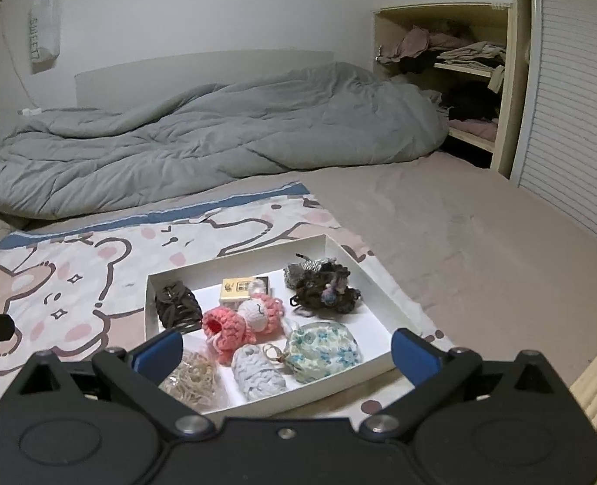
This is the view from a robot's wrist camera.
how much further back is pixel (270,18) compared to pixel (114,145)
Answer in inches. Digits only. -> 10
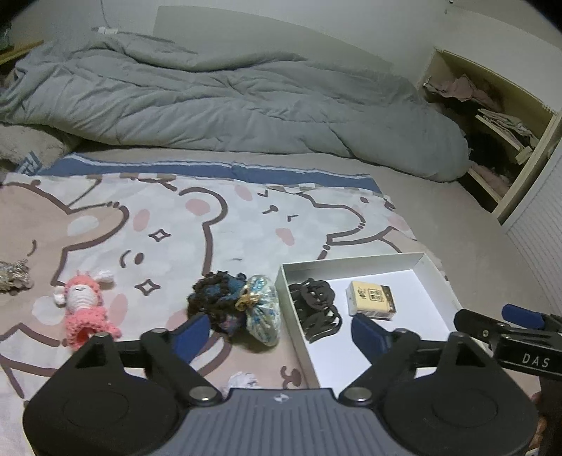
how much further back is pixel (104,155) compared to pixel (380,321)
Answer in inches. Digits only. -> 5
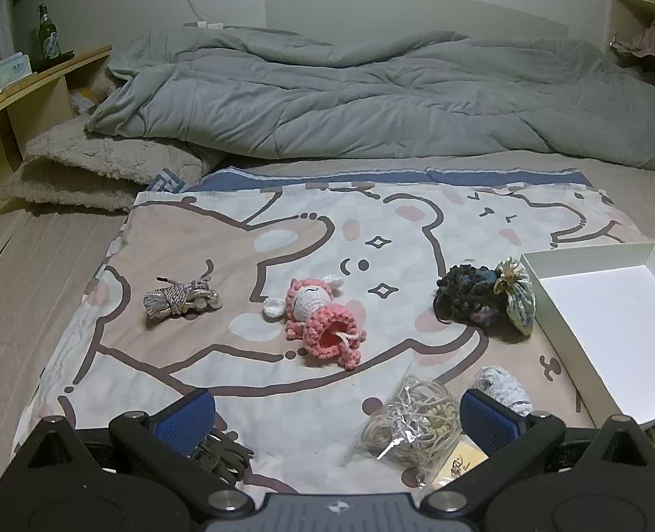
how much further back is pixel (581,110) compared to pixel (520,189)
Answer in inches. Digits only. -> 8
